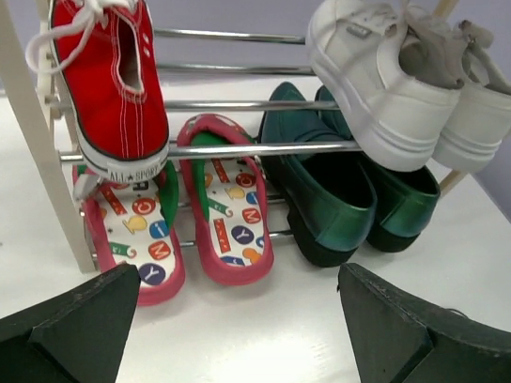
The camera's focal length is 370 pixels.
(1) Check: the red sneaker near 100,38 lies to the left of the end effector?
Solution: yes
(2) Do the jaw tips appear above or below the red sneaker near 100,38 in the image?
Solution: below
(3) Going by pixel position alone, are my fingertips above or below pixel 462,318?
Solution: above
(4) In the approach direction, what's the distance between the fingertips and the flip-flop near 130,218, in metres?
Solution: 0.180
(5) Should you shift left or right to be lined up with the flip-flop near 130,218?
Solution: left
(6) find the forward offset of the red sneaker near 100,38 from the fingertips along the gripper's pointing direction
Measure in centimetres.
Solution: 19.4
